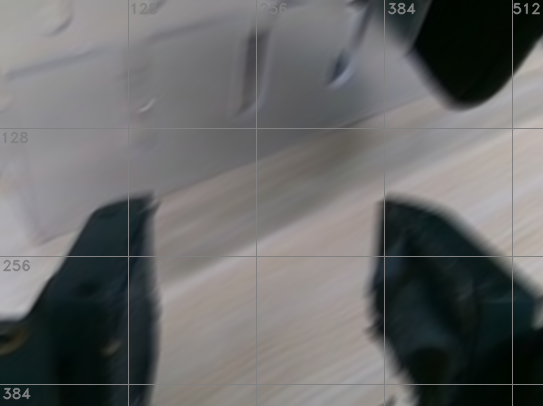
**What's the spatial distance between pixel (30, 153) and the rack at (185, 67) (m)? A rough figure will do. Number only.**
0.05

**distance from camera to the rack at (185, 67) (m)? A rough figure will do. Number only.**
0.16

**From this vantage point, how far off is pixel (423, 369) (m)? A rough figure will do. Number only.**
0.09

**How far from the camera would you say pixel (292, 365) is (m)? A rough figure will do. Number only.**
0.17

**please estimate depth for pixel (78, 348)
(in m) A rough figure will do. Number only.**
0.07

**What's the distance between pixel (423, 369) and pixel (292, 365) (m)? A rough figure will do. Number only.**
0.09

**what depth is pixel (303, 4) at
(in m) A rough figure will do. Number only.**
0.17

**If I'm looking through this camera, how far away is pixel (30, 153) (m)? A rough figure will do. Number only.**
0.15

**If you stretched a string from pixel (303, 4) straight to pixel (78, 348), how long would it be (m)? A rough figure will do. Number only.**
0.13

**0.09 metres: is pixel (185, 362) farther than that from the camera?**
yes

